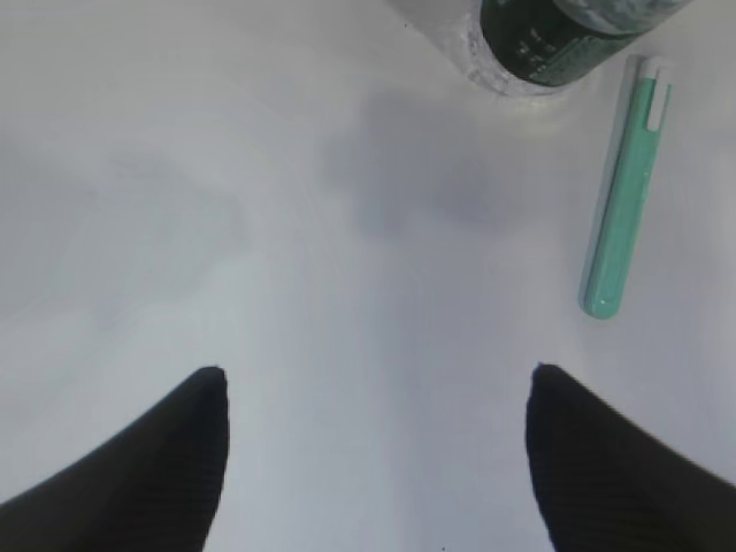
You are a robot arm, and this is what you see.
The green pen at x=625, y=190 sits 27.0 centimeters from the camera.
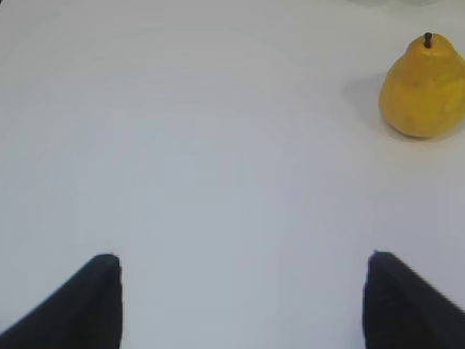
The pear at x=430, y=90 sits 38.3 centimeters from the camera.
